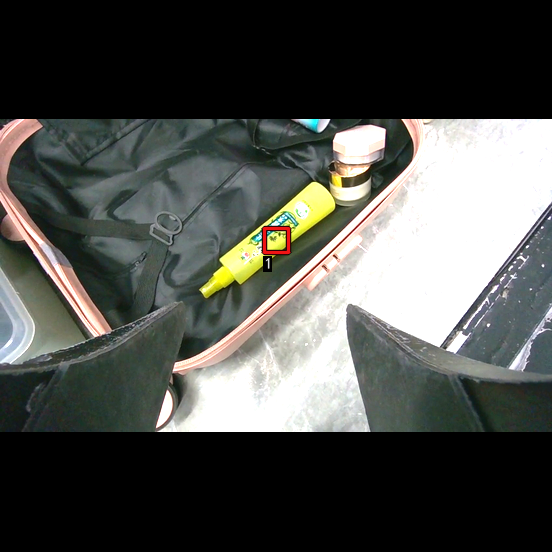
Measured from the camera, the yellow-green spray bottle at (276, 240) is 35.9 centimetres away.
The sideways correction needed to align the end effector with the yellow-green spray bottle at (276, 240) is 0.6 centimetres to the right.
